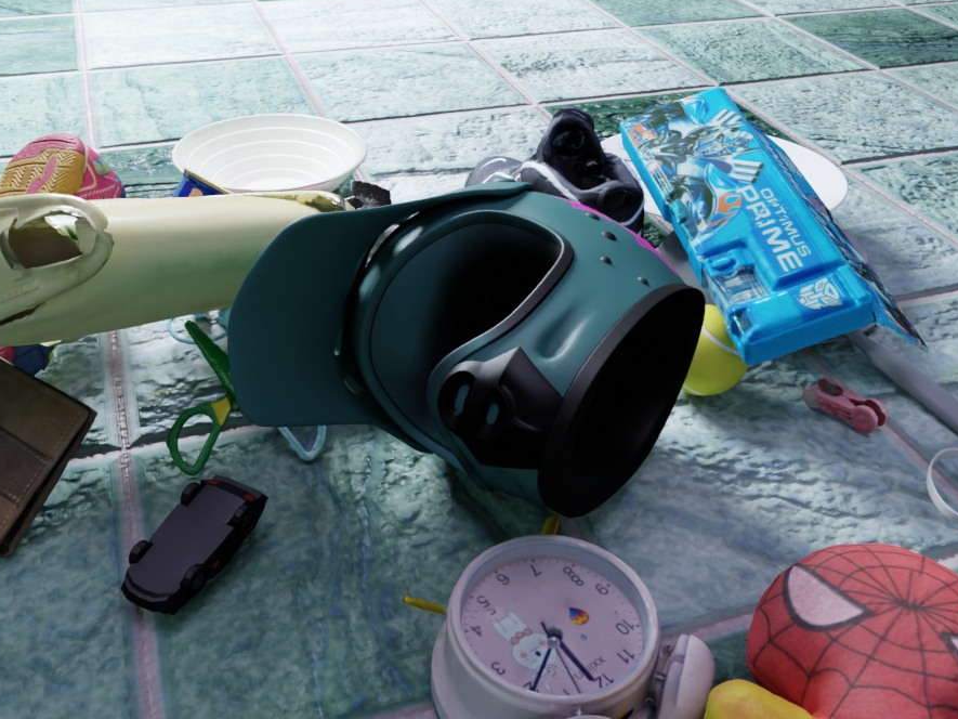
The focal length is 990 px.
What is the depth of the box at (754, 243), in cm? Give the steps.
Edges: (621, 123), (922, 343)
True size ≈ 27.4 cm
Apparent size = sqrt((922 - 621)^2 + (343 - 123)^2) = 373 px
Depth = focal length * true size / apparent size = 990 * 27.4 / 373 = 72.7 cm
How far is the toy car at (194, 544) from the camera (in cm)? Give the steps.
Edges: (243, 484), (136, 605)
True size ≈ 9.0 cm
Apparent size = sqrt((243 - 136)^2 + (605 - 484)^2) = 162 px
Depth = focal length * true size / apparent size = 990 * 9.0 / 162 = 55.0 cm
